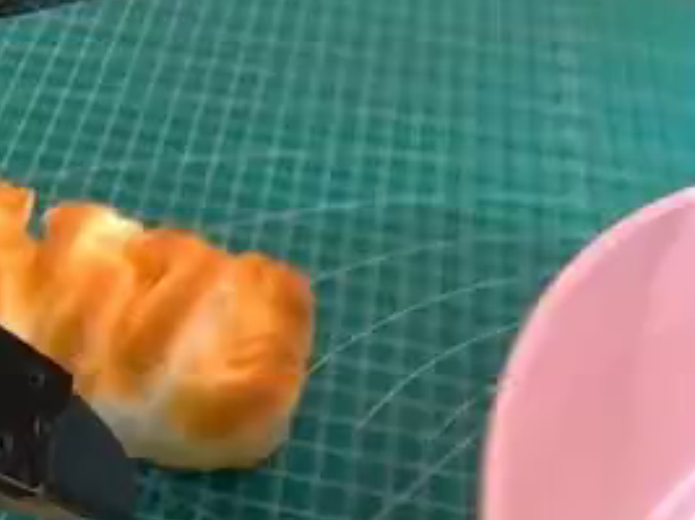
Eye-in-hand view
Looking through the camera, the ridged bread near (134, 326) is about 25 cm away.
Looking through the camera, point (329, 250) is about 33 cm away.
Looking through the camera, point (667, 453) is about 27 cm away.
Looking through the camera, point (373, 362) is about 31 cm away.
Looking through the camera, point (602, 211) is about 36 cm away.
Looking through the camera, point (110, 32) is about 38 cm away.
